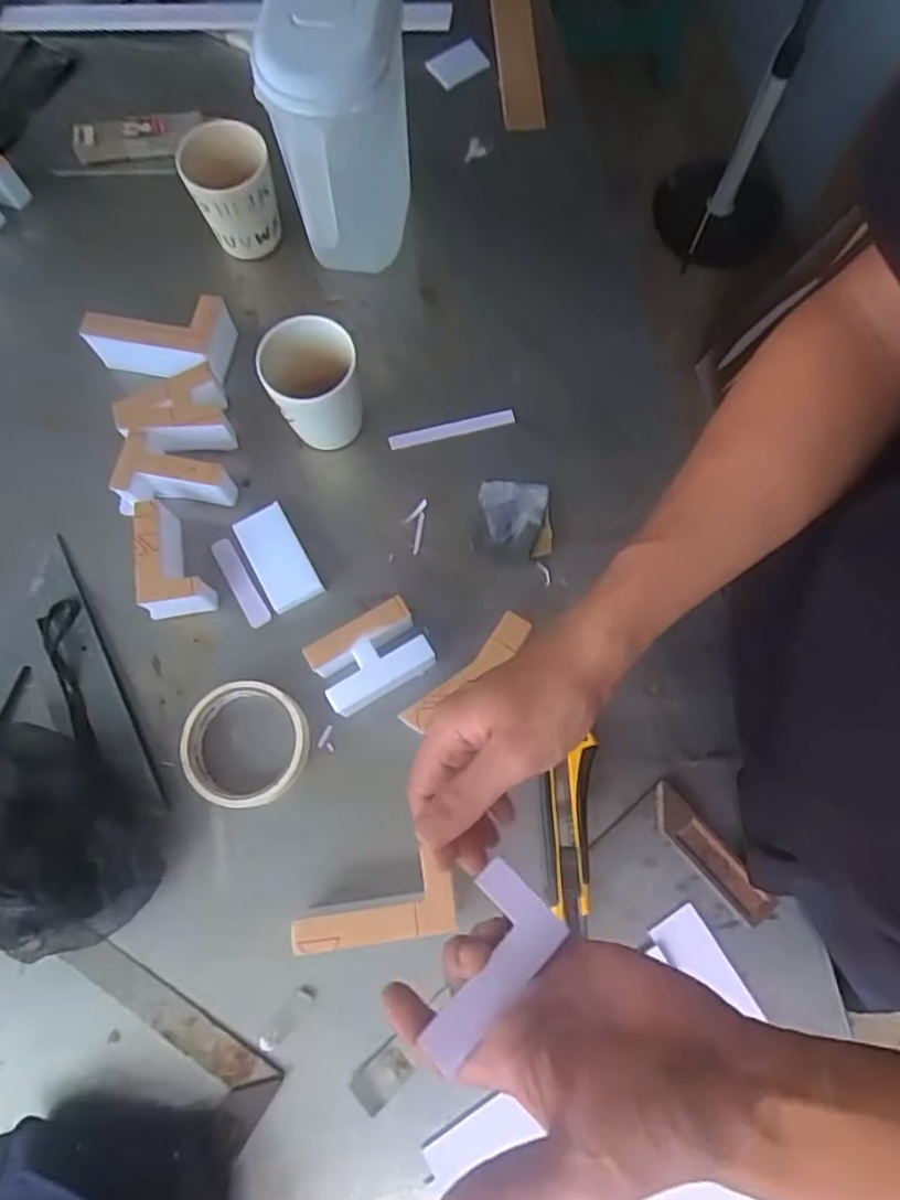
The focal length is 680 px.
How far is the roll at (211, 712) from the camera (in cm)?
51.2
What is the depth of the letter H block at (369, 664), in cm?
52.0
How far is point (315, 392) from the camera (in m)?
0.510
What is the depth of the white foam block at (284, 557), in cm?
55.3
